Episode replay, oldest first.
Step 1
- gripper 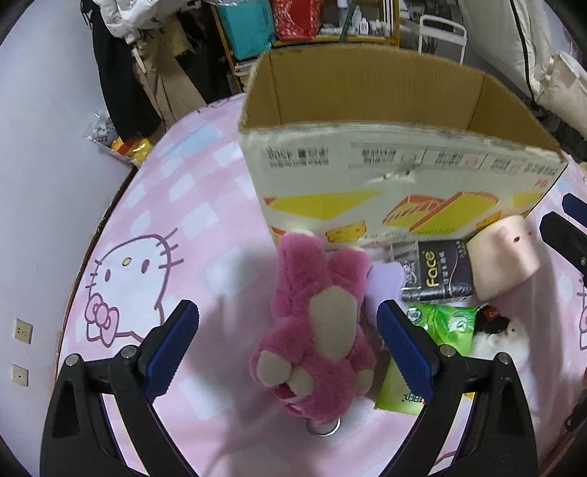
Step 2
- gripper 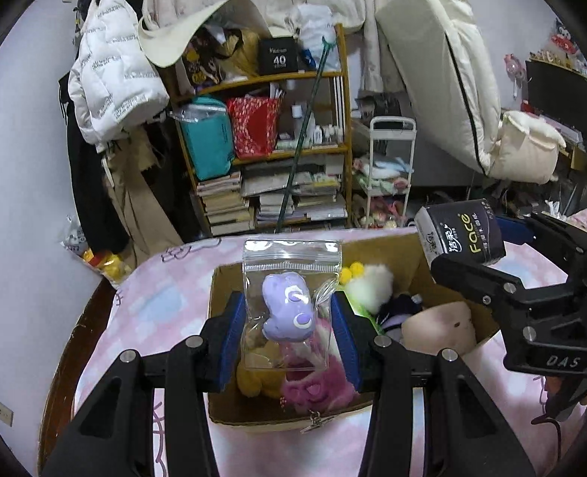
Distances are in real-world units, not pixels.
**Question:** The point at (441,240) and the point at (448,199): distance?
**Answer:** 1280mm

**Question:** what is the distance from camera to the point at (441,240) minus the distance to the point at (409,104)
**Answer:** -829mm

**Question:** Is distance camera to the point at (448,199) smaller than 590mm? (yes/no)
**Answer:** no

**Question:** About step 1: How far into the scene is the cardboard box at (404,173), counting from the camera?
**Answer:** 99mm

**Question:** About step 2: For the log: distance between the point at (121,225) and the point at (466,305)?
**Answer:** 1071mm

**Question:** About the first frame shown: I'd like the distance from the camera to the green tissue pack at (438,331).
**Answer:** 113mm

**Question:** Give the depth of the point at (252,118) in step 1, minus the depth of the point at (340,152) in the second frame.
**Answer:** -857mm

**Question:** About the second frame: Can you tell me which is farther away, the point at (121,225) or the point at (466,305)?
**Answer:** the point at (121,225)

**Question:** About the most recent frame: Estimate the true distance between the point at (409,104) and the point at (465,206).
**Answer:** 1167mm

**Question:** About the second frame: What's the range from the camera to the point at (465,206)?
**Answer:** 123mm

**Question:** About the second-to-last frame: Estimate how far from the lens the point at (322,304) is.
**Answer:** 122mm

